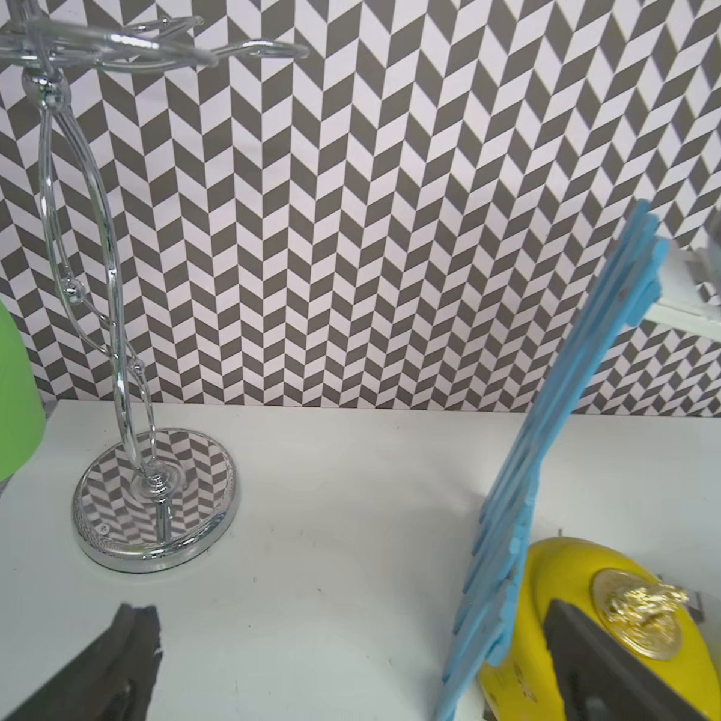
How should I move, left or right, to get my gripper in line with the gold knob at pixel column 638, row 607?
right
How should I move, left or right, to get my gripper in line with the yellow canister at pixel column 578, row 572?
right
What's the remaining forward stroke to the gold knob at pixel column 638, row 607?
3.9in
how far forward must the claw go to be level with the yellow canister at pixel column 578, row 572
5.0in
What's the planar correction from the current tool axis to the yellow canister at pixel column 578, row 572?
right: 6.5in, then down: 5.3in
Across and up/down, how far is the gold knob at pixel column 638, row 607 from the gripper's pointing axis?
right: 7.3in, then down: 5.2in
